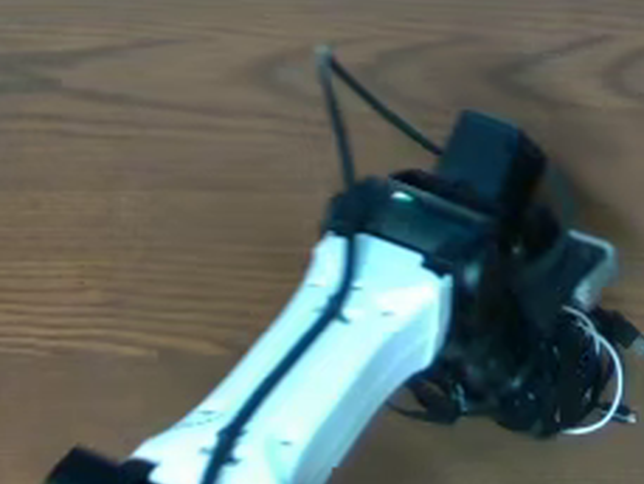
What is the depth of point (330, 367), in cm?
53.6
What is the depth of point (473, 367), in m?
0.731
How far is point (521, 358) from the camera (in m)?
0.749
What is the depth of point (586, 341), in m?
0.760
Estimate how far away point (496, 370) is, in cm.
74.1
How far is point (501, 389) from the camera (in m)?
0.761
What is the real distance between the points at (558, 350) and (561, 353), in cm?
0.3
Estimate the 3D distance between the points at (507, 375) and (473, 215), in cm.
14.8
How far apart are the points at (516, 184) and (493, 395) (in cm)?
13.1
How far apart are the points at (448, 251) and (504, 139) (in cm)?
11.7
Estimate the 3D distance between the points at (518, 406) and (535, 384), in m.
0.017
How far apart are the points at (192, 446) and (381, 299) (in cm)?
12.0
